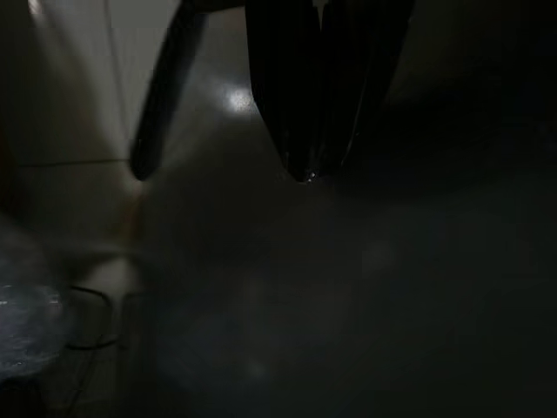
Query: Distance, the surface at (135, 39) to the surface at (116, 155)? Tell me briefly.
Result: Roughly 25.3 centimeters in a straight line.
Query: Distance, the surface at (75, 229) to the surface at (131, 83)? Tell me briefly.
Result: Roughly 40.1 centimeters in a straight line.
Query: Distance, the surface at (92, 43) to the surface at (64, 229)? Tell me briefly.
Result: Roughly 45.3 centimeters in a straight line.
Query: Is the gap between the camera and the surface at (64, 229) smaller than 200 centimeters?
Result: yes
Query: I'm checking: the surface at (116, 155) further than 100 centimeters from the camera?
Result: no
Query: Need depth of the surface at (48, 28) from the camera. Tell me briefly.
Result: Maybe 58.5 centimeters.
